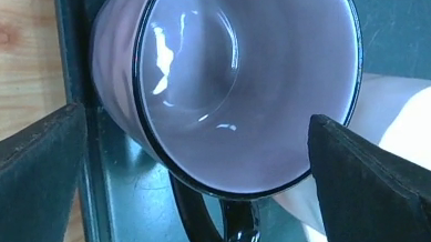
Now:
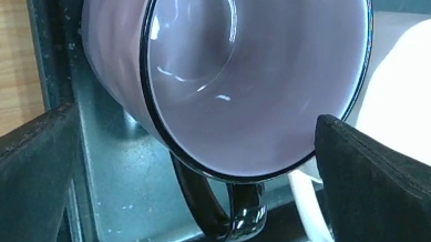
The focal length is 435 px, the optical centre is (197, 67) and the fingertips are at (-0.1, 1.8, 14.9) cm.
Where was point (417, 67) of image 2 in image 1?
[425, 130]
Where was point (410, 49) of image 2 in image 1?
[418, 114]
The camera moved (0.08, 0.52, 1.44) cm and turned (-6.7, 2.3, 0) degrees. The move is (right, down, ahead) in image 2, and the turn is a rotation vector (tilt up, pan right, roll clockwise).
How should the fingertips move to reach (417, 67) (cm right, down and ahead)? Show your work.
In image 1: (425, 130)
Lens distortion: small
With the camera's turn undone = (425, 130) rotated by (6.7, -2.3, 0) degrees = (401, 78)
Shift in x = 401 - 417 = -16 px
Pixels from centre = 401 - 197 = 204 px
Depth = (focal length * move right - pixels from centre * move ahead) / shift = (435 * 0.08 - 204 * 1.44) / (-16) = (34.8 - 293.76) / (-16) = -258.96 / (-16) = 16.2 cm
Right of the camera = (x - centre x) * depth / focal length = (417 - 197) * 16.2 / 435 = 8.2 cm
Down from the camera = (y - centre y) * depth / focal length = (67 - 67) * 16.2 / 435 = 0.0 cm
From the fingertips = (right, down, depth) - fingertips = (8.2, 0.0, 16.2) - (-0.1, 1.8, 14.9) = (8.3, -1.8, 1.3) cm
Would the fingertips close on that exact spot? no
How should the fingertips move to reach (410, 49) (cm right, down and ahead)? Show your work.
In image 1: (418, 114)
Lens distortion: small
With the camera's turn undone = (418, 114) rotated by (6.7, -2.3, 0) degrees = (395, 63)
Shift in x = 395 - 410 = -15 px
Pixels from centre = 395 - 197 = 198 px
Depth = (focal length * move right - pixels from centre * move ahead) / shift = (435 * 0.08 - 198 * 1.44) / (-15) = (34.8 - 285.12) / (-15) = -250.32 / (-15) = 16.7 cm
Right of the camera = (x - centre x) * depth / focal length = (410 - 197) * 16.7 / 435 = 8.2 cm
Down from the camera = (y - centre y) * depth / focal length = (49 - 67) * 16.7 / 435 = -0.7 cm
From the fingertips = (right, down, depth) - fingertips = (8.2, -0.7, 16.7) - (-0.1, 1.8, 14.9) = (8.3, -2.5, 1.8) cm
Would the fingertips close on that exact spot? no
